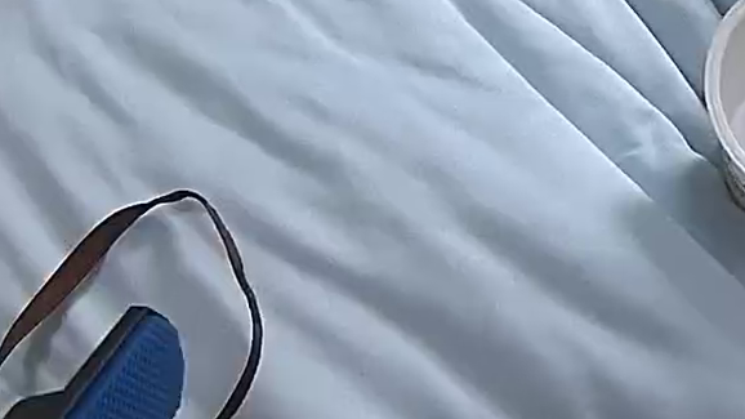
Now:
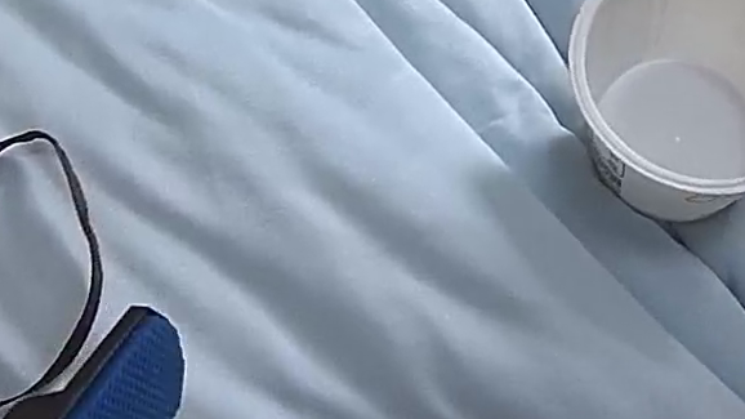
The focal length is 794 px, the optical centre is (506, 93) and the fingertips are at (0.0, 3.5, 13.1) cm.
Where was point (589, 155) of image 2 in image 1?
[723, 179]
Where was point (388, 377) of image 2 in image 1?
[548, 408]
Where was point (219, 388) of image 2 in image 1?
out of view
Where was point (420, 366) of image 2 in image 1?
[579, 397]
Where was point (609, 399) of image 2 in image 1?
out of view
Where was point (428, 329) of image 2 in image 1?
[585, 360]
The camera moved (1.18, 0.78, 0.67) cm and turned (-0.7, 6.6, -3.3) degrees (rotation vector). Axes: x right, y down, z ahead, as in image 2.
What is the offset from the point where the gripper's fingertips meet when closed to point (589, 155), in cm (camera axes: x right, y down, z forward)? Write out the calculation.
Match in image 1: (723, 179)
Lens distortion: too large to triangulate
Depth ≈ 23.3 cm
Right of the camera = (x - centre x) × depth / focal length = (589 - 506) × 23.3 / 794 = 2.4 cm
Down from the camera = (y - centre y) × depth / focal length = (155 - 93) × 23.3 / 794 = 1.8 cm
From the fingertips = (right, down, depth) - fingertips = (2.4, 1.8, 23.3) - (0.0, 3.5, 13.1) = (2.4, -1.7, 10.2) cm
Between the fingers? no
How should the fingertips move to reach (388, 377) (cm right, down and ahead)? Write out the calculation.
Match in image 1: (548, 408)
Lens distortion: too large to triangulate
Depth ≈ 17.0 cm
Right of the camera ≈ -2.7 cm
Down from the camera ≈ 6.4 cm
From the fingertips = (right, down, depth) - fingertips = (-2.7, 6.4, 17.0) - (0.0, 3.5, 13.1) = (-2.7, 2.9, 3.9) cm
Between the fingers? no
